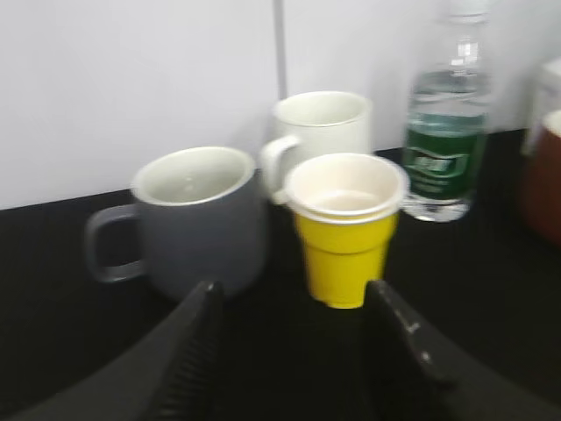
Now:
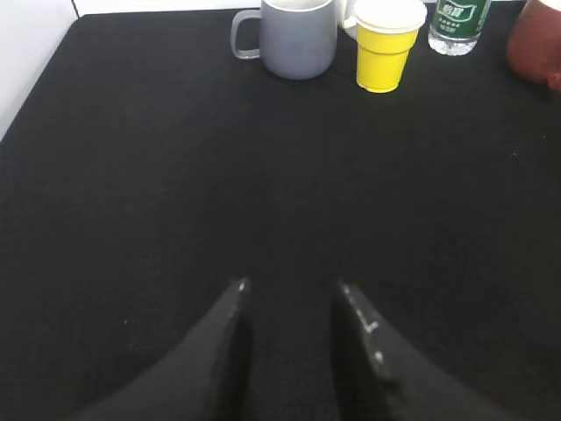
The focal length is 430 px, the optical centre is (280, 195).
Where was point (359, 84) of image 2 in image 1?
[314, 297]
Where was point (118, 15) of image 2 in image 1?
out of view
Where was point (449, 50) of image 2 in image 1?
[435, 215]
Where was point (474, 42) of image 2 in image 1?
[472, 201]
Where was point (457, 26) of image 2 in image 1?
[442, 184]
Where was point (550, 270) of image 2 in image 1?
out of view
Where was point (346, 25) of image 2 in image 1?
[280, 201]
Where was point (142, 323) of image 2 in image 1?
out of view
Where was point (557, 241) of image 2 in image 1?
out of view
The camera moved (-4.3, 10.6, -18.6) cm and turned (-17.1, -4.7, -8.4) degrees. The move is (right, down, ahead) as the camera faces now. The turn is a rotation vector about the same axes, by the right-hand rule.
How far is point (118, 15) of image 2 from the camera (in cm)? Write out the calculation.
Same point in image 1: out of view, so can't triangulate
Estimated depth ≈ 59.4 cm
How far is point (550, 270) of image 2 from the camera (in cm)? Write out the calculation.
Same point in image 1: out of view, so can't triangulate
Estimated depth ≈ 31.3 cm
